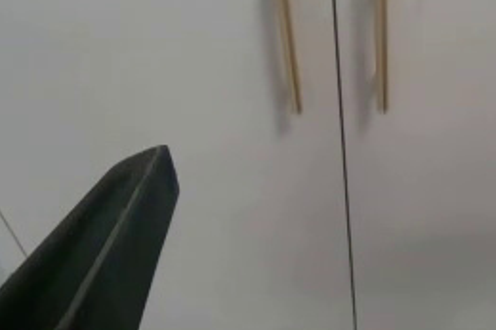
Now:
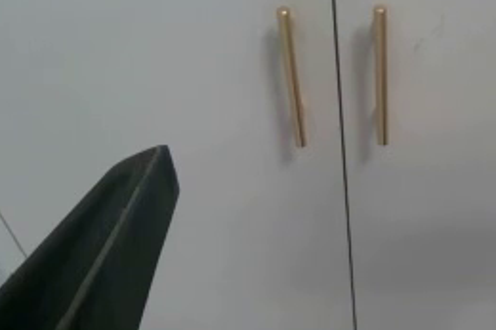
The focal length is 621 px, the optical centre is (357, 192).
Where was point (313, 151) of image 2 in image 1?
[310, 119]
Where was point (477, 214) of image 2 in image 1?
[481, 189]
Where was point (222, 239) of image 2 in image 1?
[216, 215]
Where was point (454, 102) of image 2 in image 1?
[458, 66]
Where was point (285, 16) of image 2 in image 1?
out of view
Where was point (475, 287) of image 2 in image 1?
[479, 267]
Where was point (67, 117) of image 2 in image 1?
[54, 82]
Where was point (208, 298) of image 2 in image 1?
[202, 279]
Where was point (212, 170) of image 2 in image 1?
[205, 141]
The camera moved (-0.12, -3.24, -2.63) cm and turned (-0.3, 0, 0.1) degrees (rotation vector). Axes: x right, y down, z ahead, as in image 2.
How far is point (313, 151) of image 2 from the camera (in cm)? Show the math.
Match in image 1: (310, 119)
Lens distortion: small
Corrected for the turn = (310, 119) rotated by (0.3, 0, -0.1) degrees = (310, 116)
Parallax in y = 116 − 151 = -35 px
Pixels from centre = 116 − 192 = -76 px
Depth = (focal length × move down − pixels from centre × move ahead) / parallax = (621 × (-3.24) − (-76) × (-2.63)) / (-35) = (-2012.04 − 199.88) / (-35) = -2211.92 / (-35) = 63.2 cm
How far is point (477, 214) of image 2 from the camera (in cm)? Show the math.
Match in image 1: (481, 189)
Lens distortion: small
Corrected for the turn = (481, 189) rotated by (0.3, 0, -0.1) degrees = (481, 186)
Parallax in y = 186 − 214 = -28 px
Pixels from centre = 186 − 192 = -6 px
Depth = (focal length × move down − pixels from centre × move ahead) / parallax = (621 × (-3.24) − (-6) × (-2.63)) / (-28) = (-2012.04 − 15.78) / (-28) = -2027.82 / (-28) = 72.4 cm
